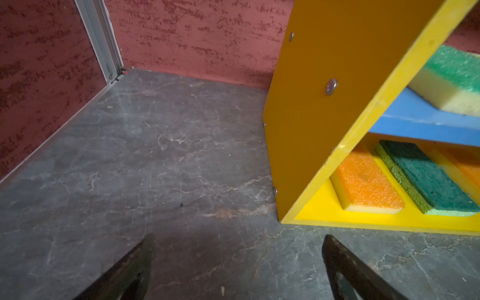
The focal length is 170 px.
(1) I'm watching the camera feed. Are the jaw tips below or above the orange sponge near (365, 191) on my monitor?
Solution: Below
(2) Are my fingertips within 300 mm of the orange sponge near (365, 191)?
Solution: Yes
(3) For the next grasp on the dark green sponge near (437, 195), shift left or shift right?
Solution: Right
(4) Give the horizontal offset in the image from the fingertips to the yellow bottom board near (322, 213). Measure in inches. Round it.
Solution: Right 4 in
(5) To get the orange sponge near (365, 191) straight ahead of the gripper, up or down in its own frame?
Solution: Down
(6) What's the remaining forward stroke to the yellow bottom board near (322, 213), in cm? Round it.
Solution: 8 cm
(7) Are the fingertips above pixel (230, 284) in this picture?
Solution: Yes
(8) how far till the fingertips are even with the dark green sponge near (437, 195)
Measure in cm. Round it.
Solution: 11 cm
